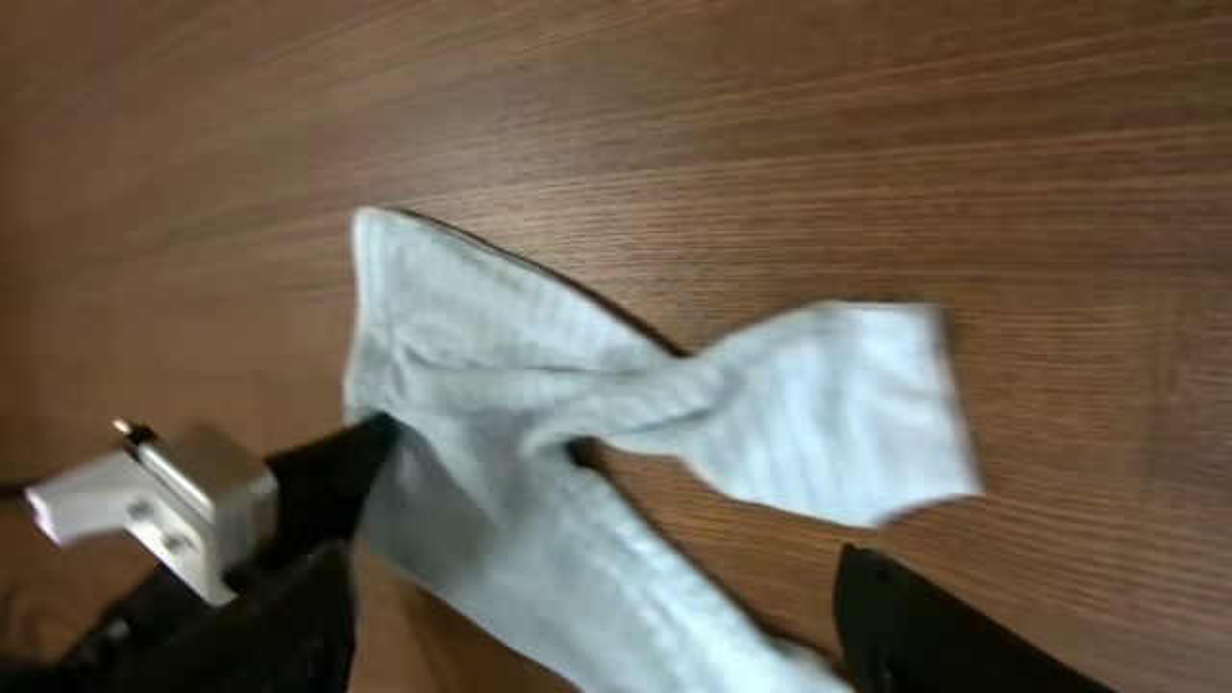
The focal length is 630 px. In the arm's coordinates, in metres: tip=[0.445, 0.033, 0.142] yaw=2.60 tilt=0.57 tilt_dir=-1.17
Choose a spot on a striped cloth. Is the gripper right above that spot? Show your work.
Striped cloth: pixel (805, 414)
Going straight down, the gripper lands at: (803, 401)
Error right in the picture ≈ 0.001 m
Error up in the picture ≈ -0.005 m
Picture right, in the arm's axes = (cos(yaw), sin(yaw)) = (cos(2.60), sin(2.60)) = (-0.857, 0.516)
Picture up, in the arm's axes = (-sin(yaw), cos(yaw)) = (-0.516, -0.857)
Move = error right · picture right + error up · picture up = 0.001 · (-0.857, 0.516) + (-0.005) · (-0.516, -0.857) = (0.002, 0.005) m
Target = tip + move = (0.445, 0.033) + (0.002, 0.005) = (0.447, 0.038) m
Length of the move = √(0.002² + 0.005²) = 0.005 m
Lined up (within 0.02 m)? 0.005 < 0.02, so yes
